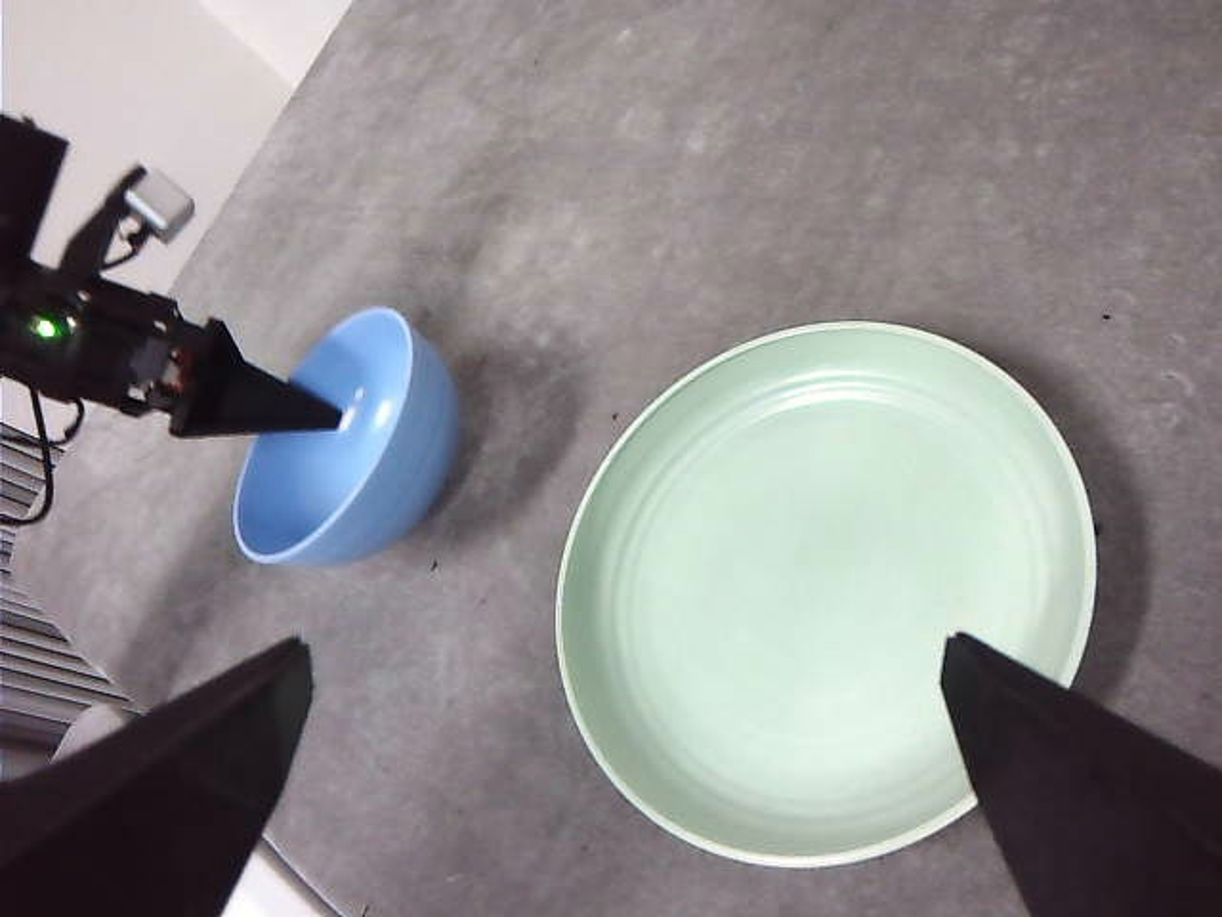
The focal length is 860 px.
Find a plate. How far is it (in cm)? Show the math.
Location: (831, 593)
Endpoints: (645, 813), (997, 368)
Size in pixels = sqrt((997 - 645)^2 + (813 - 368)^2) = 567 px
True size: about 19.5 cm
Distance from the camera = focal length * true size / size in pixels = 860 * 19.5 / 567 = 29.6 cm
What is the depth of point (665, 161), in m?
0.482
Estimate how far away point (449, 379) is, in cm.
42.6
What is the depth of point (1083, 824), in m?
0.090
